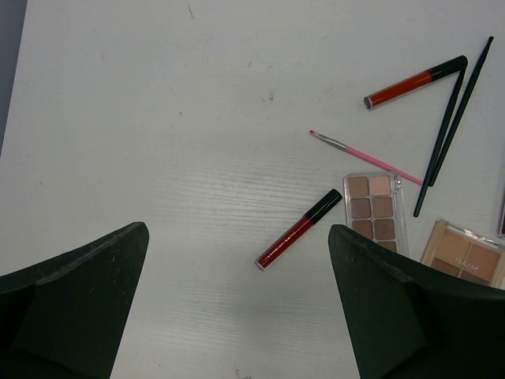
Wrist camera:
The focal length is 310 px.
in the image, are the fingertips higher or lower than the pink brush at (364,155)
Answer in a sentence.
In the image, the fingertips appear lower than the pink brush at (364,155).
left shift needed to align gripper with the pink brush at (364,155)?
No
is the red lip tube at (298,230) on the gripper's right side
Yes
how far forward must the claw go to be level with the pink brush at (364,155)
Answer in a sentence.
The forward offset of the pink brush at (364,155) from the gripper's fingertips along the gripper's pointing direction is 14 centimetres.
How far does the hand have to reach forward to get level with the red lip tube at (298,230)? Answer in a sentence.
The forward distance from the fingertips along the gripper's axis to the red lip tube at (298,230) is 8 centimetres.
